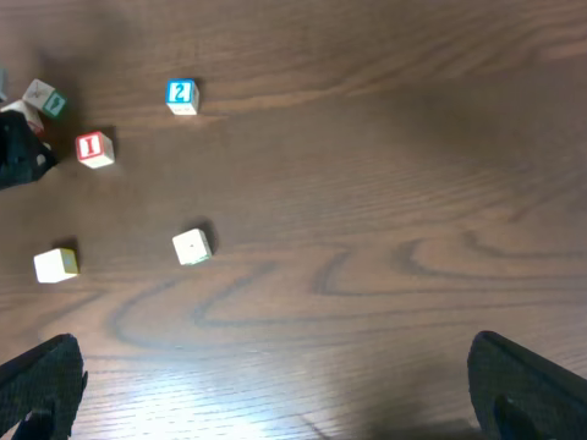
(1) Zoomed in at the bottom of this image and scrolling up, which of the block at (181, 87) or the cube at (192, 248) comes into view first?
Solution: The cube.
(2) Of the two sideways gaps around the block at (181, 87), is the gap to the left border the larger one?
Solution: No.
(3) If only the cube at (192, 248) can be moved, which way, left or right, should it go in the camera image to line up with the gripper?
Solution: Right.
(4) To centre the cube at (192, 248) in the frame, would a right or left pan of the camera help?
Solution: Left.
